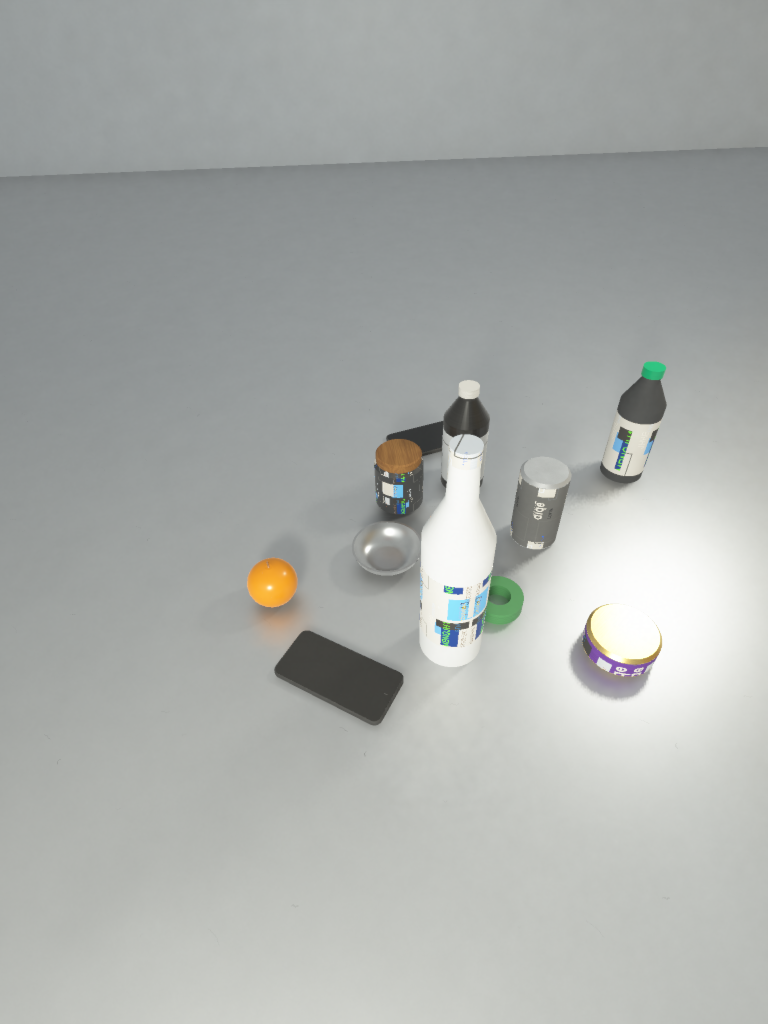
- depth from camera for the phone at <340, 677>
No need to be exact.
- ~0.66 m
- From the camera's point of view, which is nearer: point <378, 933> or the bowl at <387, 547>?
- Point <378, 933>
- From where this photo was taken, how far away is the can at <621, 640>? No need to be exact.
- ~0.65 m
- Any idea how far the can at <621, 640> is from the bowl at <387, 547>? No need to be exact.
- ~0.33 m
